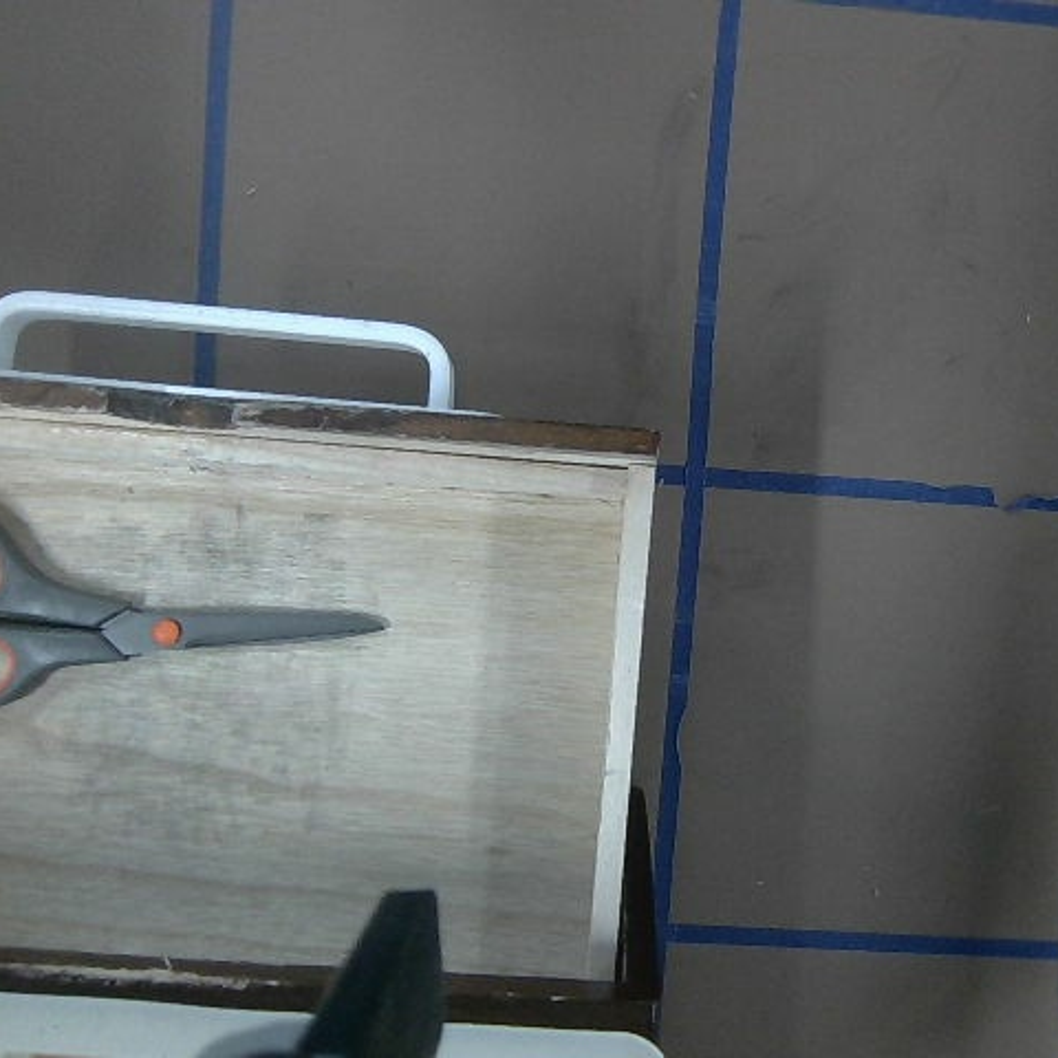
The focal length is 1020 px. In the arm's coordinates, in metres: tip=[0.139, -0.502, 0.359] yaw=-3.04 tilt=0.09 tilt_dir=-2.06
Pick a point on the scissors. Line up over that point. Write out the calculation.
Scissors: at (29, 627)
Going straight down, the gripper lands at: (663, 629)
Error right in the image ~ -0.241 m
Error up in the image ~ 0.024 m
Image right, in the arm's axes = (cos(yaw), sin(yaw)) = (cos(-3.04), sin(-3.04)) = (-0.995, -0.101)
Image up, in the arm's axes = (-sin(yaw), cos(yaw)) = (0.101, -0.995)
Move = error right * image right + error up * image up = -0.241 * (-0.995, -0.101) + 0.024 * (0.101, -0.995) = (0.242, 0.000) m
Target = tip + move = (0.139, -0.502) + (0.242, 0.000) = (0.381, -0.502) m
Length of the move = sqrt(0.242**2 + 0.000**2) = 0.242 m
Lined up before moving (within 0.02 m)? 0.242 >= 0.02, so no
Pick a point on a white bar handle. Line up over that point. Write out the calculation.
White bar handle: at (9, 314)
Going straight down, the gripper lands at: (663, 629)
Error right in the image ~ -0.230 m
Error up in the image ~ 0.136 m
Image right, in the arm's axes = (cos(yaw), sin(yaw)) = (cos(-3.04), sin(-3.04)) = (-0.995, -0.101)
Image up, in the arm's axes = (-sin(yaw), cos(yaw)) = (0.101, -0.995)
Move = error right * image right + error up * image up = -0.230 * (-0.995, -0.101) + 0.136 * (0.101, -0.995) = (0.243, -0.112) m
Target = tip + move = (0.139, -0.502) + (0.243, -0.112) = (0.382, -0.614) m
Length of the move = sqrt(0.243**2 + (-0.112)**2) = 0.268 m
Lined up before moving (within 0.02 m)? 0.268 >= 0.02, so no
